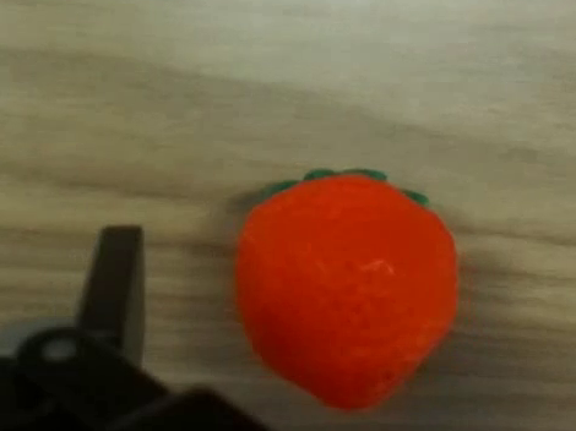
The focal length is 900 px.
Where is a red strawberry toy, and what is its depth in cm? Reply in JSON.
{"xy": [348, 289], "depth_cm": 16.9}
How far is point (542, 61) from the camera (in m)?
0.210
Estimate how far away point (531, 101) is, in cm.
21.0
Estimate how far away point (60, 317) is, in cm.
20.8
